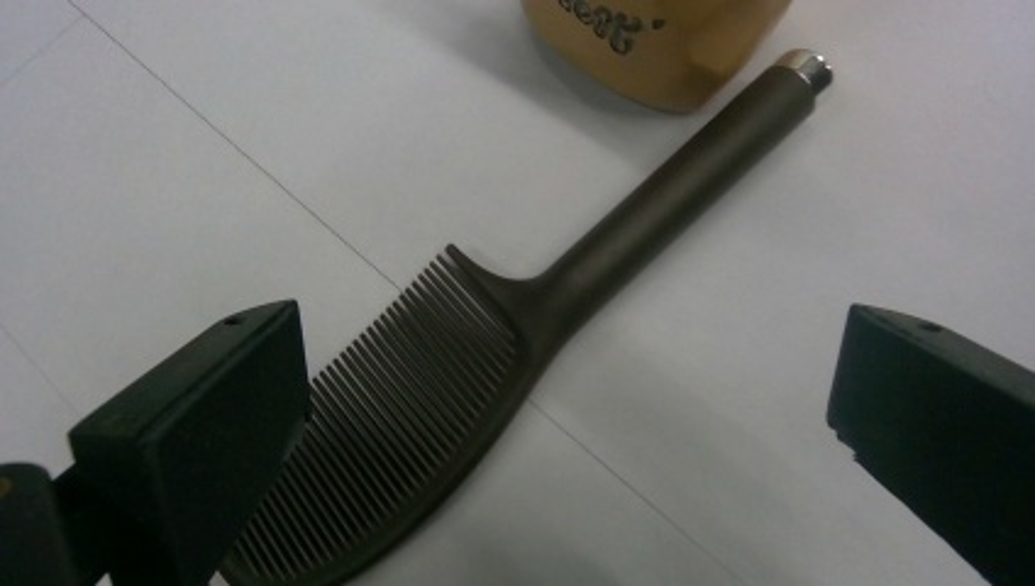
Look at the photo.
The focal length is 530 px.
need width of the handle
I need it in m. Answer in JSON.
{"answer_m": 0.017}

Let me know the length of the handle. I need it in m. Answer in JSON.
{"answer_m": 0.109}

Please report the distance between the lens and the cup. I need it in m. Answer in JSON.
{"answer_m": 0.140}

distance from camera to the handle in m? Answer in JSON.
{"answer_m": 0.145}

